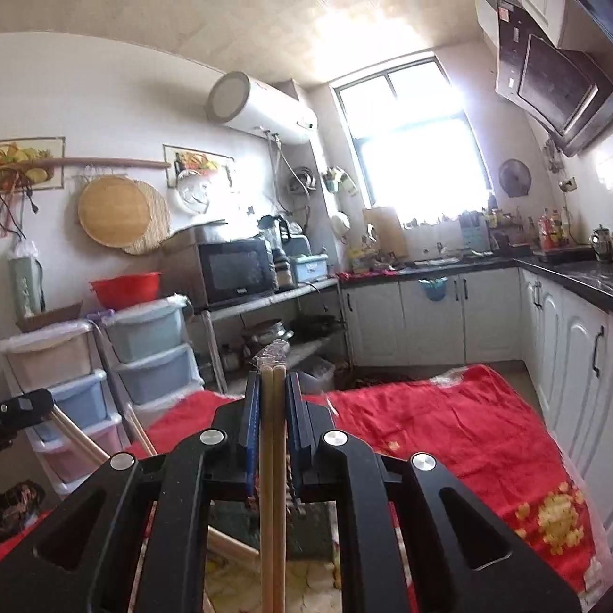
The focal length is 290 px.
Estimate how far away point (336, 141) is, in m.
2.308
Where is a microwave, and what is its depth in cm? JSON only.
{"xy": [218, 275], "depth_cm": 117.6}
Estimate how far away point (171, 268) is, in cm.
125.2
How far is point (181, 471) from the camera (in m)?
0.063
